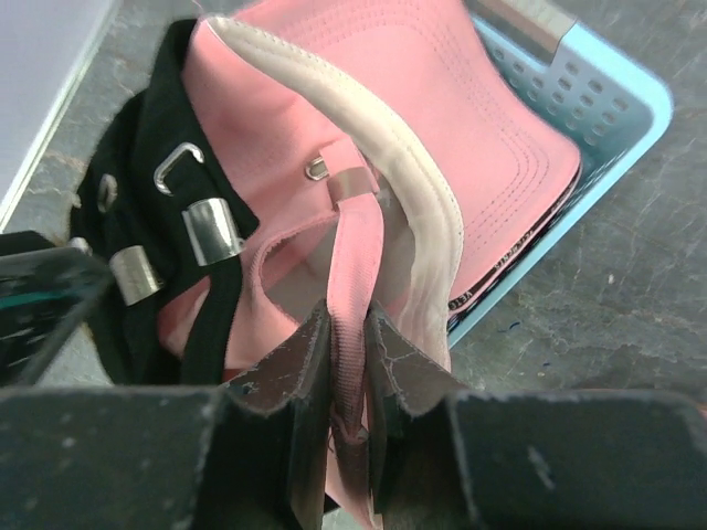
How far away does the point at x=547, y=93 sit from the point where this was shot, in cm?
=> 25.2 cm, roughly.
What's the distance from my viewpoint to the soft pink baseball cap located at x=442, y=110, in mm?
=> It's about 242 mm away.
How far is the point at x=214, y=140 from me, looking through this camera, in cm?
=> Close to 17.5 cm.
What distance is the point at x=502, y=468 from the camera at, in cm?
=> Around 3.1 cm.
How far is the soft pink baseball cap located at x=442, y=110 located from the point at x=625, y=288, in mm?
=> I'd say 160 mm.
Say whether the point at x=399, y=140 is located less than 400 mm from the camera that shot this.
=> Yes.
